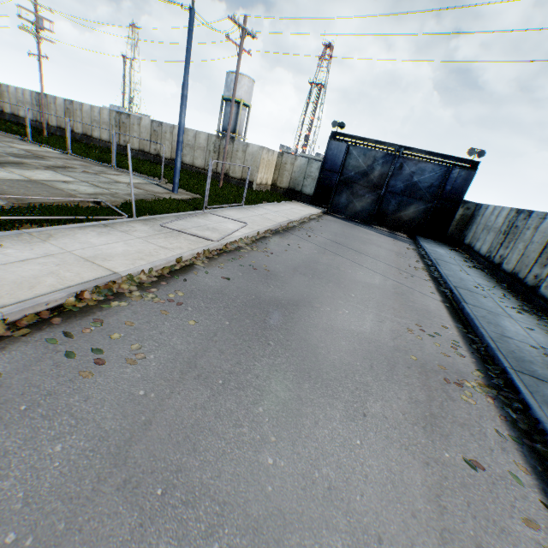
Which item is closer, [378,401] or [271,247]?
[378,401]

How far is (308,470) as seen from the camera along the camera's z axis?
2.94 m

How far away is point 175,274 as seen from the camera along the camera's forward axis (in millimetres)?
6406

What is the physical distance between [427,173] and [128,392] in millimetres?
23989

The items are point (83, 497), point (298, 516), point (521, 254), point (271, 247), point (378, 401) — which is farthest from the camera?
point (521, 254)

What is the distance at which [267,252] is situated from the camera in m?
9.59

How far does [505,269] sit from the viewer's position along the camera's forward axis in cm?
1305

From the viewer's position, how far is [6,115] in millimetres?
30969

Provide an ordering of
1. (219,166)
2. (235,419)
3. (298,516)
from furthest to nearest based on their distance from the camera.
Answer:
(219,166) → (235,419) → (298,516)

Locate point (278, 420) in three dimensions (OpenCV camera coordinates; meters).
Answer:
(0.06, 1.83, 3.42)

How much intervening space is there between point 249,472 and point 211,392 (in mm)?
1080

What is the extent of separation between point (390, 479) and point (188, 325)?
3.53 m

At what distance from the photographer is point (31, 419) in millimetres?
2758

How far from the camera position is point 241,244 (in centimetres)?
971

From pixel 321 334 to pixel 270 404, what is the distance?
219 centimetres

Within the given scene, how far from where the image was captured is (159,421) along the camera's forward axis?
305cm

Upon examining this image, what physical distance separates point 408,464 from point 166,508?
272 centimetres

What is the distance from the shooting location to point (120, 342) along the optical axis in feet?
13.2

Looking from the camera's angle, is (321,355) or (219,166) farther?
(219,166)

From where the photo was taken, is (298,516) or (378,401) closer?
(298,516)

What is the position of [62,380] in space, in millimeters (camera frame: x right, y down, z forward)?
(-2488, 1257, 3230)

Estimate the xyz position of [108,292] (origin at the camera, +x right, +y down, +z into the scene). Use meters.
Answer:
(-3.07, 0.34, 5.07)

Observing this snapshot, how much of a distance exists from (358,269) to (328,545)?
871 centimetres
